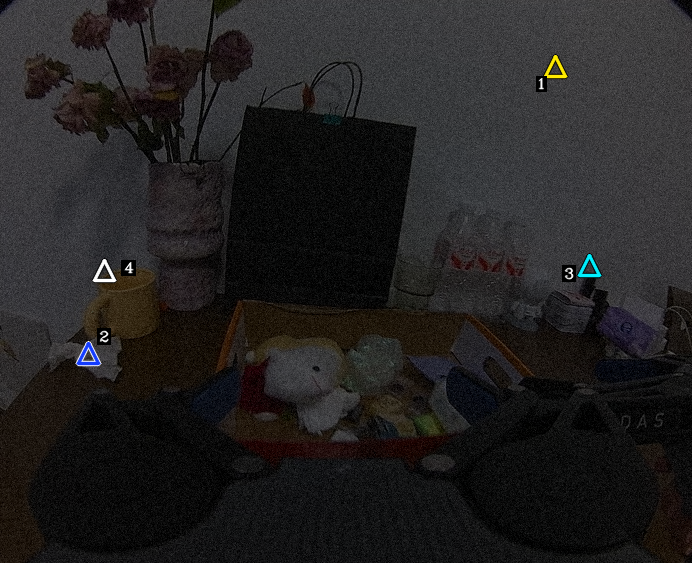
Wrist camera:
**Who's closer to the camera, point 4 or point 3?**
point 4

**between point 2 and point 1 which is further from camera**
point 1

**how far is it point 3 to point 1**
499 mm

